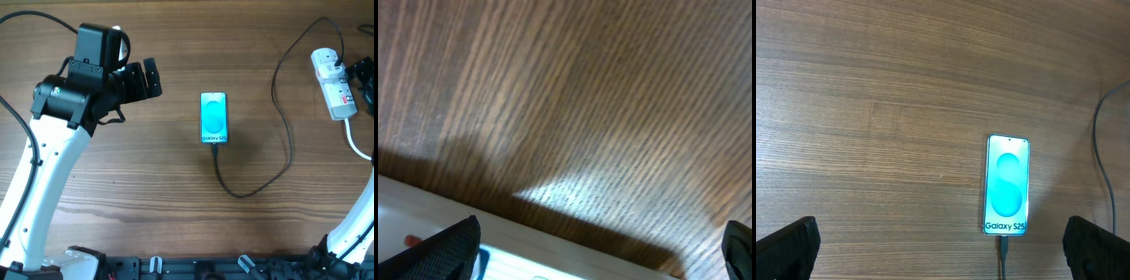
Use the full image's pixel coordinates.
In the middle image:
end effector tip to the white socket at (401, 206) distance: 8 centimetres.
